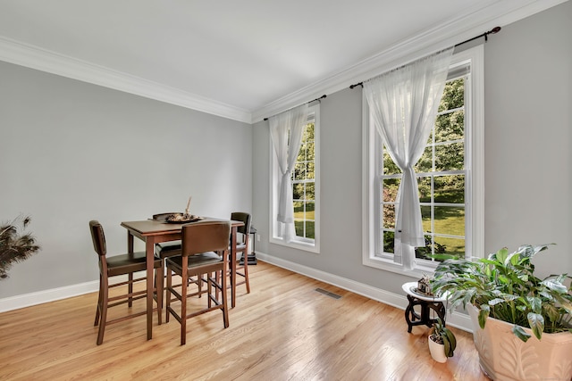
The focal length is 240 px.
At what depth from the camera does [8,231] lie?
251 cm

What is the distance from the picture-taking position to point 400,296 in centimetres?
256

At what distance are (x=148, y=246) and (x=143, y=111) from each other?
2.28 m

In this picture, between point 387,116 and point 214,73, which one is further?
point 214,73

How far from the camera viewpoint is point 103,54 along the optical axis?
272 centimetres

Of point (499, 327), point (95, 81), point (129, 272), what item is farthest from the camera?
point (95, 81)

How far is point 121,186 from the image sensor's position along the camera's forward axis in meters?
3.19

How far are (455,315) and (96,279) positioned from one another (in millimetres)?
3977

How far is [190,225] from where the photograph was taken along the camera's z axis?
6.48 ft

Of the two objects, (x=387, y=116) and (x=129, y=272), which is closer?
(x=129, y=272)

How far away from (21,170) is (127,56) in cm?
167

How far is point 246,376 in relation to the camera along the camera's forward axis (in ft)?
5.38

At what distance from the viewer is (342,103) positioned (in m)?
3.12

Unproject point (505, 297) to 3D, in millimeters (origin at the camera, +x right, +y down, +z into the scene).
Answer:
(1315, 643, 1456)

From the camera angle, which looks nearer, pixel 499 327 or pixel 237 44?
pixel 499 327

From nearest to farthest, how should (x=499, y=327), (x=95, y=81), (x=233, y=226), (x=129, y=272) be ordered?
(x=499, y=327) → (x=129, y=272) → (x=233, y=226) → (x=95, y=81)

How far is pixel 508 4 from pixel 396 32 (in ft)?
2.67

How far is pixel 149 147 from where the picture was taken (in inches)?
135

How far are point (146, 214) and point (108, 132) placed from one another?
1159 millimetres

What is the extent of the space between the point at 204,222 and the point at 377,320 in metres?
1.89

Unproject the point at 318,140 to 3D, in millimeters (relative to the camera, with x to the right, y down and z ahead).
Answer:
(459, -705, 3422)

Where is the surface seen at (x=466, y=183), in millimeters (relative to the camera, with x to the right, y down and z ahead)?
(1636, -65, 2207)

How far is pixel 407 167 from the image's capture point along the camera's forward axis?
2443 mm
